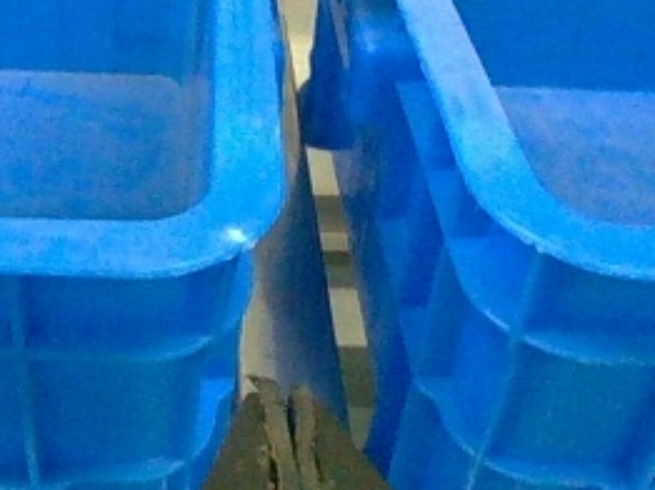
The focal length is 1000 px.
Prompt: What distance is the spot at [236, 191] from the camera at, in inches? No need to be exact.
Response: Depth: 8 in.

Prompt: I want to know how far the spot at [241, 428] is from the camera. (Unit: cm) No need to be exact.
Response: 9 cm from the camera.

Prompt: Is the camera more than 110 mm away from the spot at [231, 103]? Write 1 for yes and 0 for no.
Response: 1

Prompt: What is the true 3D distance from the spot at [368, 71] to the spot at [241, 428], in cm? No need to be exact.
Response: Estimated: 21 cm.

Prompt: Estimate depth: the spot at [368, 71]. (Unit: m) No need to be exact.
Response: Close to 0.29 m.

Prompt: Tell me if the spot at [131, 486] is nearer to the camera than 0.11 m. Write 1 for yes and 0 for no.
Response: 0

